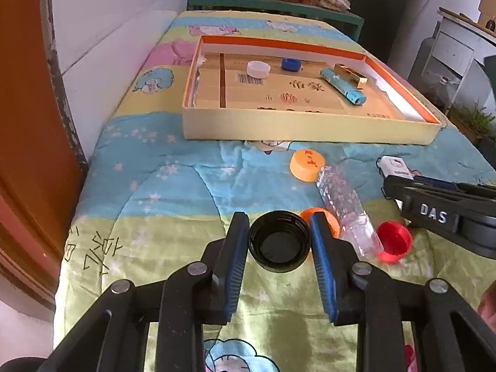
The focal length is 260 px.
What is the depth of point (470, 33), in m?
1.013
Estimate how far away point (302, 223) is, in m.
0.118
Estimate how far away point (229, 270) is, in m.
0.079
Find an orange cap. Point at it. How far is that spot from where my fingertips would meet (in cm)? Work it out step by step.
Where the fingertips would meet: pixel (280, 219), depth: about 13.1 cm
Orange cap: pixel (308, 161), depth: about 21.3 cm
Ahead = object depth - fingertip depth = 21.3 - 13.1 = 8.2 cm
Right of the fingertips: about 2.3 cm
Down from the fingertips: about -2.7 cm
Straight-line distance = sqrt(ahead^2 + right^2 + down^2) = sqrt(8.2^2 + 2.3^2 + (-2.7)^2) = 8.9 cm
